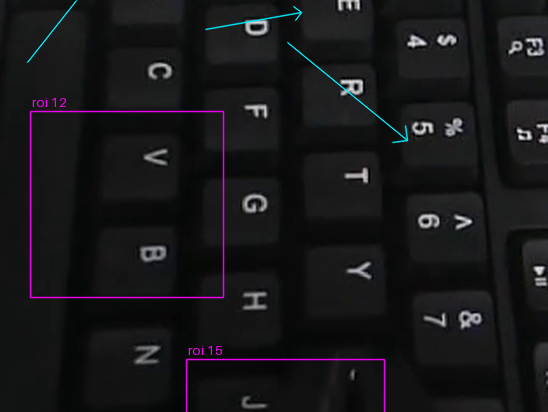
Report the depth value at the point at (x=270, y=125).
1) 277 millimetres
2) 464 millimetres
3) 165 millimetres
3
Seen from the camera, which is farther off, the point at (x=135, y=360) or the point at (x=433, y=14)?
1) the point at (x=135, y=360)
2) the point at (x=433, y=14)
2
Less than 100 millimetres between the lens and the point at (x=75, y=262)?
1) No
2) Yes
1
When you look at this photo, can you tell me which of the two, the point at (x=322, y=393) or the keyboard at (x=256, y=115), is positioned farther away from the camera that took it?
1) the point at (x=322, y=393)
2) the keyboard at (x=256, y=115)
2
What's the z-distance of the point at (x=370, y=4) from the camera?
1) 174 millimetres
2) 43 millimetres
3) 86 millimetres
1
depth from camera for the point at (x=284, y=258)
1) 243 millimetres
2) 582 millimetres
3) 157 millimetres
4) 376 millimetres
3
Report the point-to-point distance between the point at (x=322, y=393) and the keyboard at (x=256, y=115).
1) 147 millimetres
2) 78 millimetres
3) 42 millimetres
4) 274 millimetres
2
